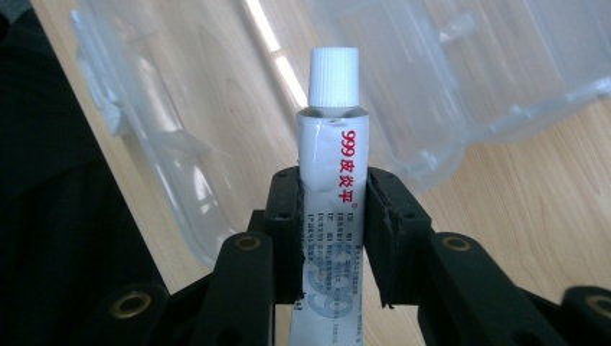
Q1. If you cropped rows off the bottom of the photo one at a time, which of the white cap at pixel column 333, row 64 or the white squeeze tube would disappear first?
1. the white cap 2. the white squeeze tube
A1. 2

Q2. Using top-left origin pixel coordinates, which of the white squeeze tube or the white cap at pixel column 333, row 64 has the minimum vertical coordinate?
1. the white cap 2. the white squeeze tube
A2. 1

